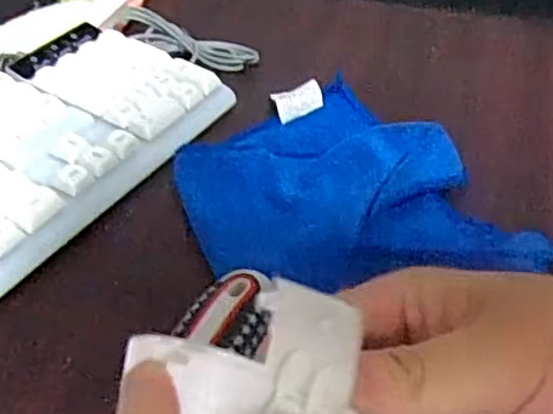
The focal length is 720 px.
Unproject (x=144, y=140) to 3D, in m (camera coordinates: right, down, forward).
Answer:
(-0.077, -0.039, 0.425)

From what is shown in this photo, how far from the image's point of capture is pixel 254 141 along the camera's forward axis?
17.07 inches

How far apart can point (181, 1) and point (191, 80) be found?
0.638 ft

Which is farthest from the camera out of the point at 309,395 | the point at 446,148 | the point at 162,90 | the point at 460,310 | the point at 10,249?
the point at 162,90

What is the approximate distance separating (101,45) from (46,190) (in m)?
0.146

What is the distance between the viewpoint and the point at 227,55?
518 millimetres

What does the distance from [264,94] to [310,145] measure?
0.278ft

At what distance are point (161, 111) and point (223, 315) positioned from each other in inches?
7.05

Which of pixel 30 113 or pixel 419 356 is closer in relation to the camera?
pixel 419 356

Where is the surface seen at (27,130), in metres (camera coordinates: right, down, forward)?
(-0.145, -0.045, 0.425)

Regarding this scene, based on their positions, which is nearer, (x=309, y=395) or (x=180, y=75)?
(x=309, y=395)

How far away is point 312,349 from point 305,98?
12.82 inches

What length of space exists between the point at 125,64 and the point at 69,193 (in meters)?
0.118

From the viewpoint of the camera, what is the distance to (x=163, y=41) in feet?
1.734

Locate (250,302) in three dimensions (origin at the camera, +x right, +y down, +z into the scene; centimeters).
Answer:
(-1.1, 4.1, 30.7)

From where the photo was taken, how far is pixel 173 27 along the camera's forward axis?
1.728ft

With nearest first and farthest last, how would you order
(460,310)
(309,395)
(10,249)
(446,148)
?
(309,395)
(460,310)
(10,249)
(446,148)

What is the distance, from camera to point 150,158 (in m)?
0.421

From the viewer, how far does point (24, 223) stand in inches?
14.42

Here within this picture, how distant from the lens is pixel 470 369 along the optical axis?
0.164 meters

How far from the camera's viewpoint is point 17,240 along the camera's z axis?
0.361m

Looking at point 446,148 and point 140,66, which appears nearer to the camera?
point 446,148

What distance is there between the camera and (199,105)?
45.5cm
